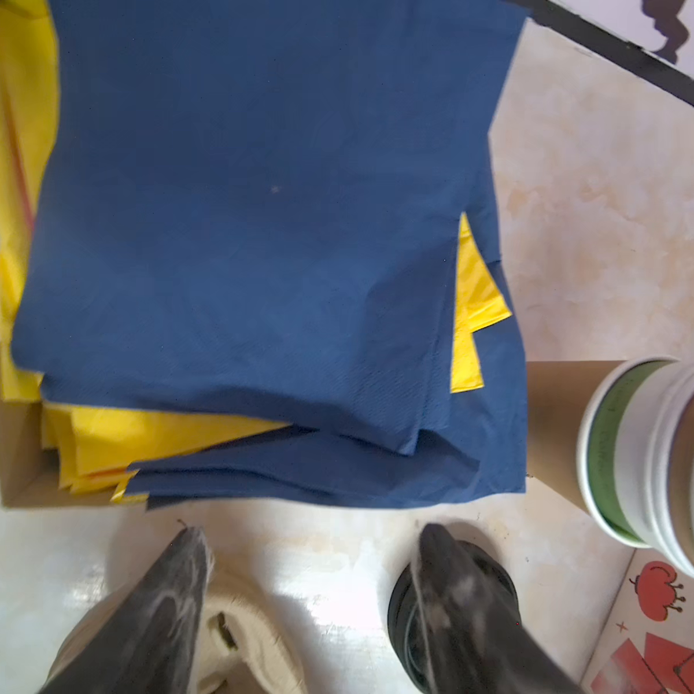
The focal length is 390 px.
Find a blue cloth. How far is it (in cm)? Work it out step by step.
Pixel: (265, 162)
Edge pixels: (47, 166), (457, 227)
Span in the image = √((457 - 47)² + (227 - 166)²) = 415 px
Actual span ≈ 19.4 cm
Distance = focal length × actual span / span in the image = 390 × 19.4 / 415 = 18.2 cm
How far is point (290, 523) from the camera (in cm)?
24.2
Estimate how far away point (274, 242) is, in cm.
18.7
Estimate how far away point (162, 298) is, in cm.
18.1
